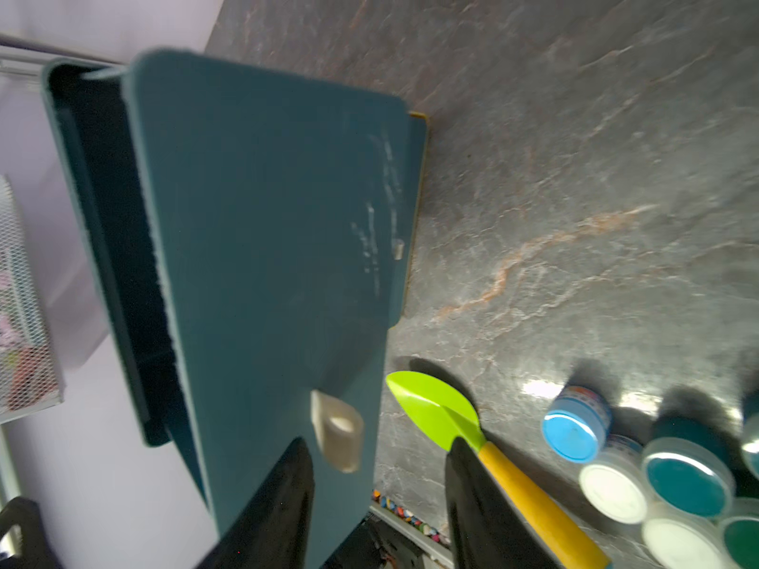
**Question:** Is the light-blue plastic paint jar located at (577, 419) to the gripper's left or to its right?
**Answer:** right

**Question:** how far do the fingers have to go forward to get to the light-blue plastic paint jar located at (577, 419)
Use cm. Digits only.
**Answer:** 7.7

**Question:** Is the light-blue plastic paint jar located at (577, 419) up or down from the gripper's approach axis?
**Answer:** down

